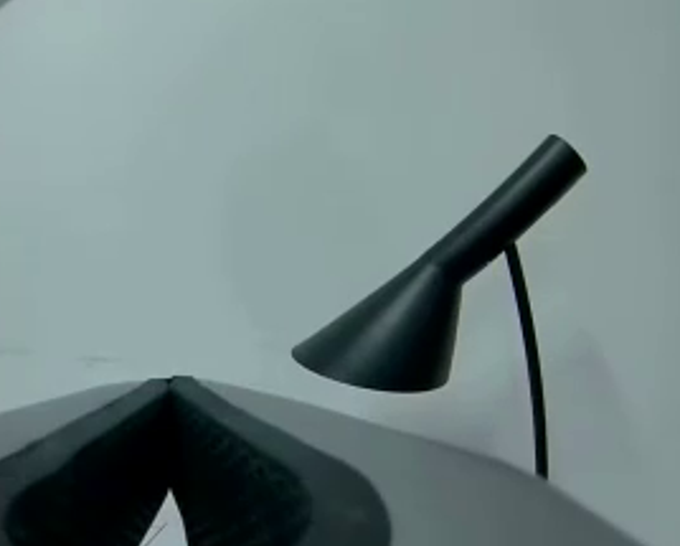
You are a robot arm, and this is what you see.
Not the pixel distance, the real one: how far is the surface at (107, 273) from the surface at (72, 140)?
Roughly 317 millimeters
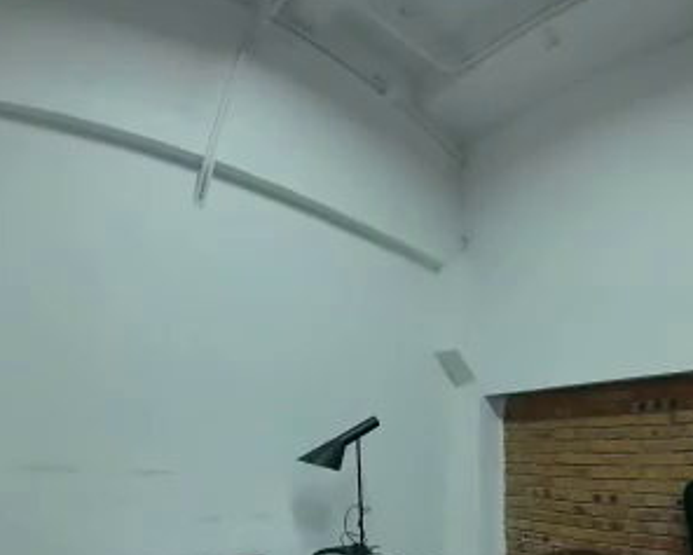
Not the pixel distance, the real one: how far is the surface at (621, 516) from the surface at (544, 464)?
Roughly 455 millimeters
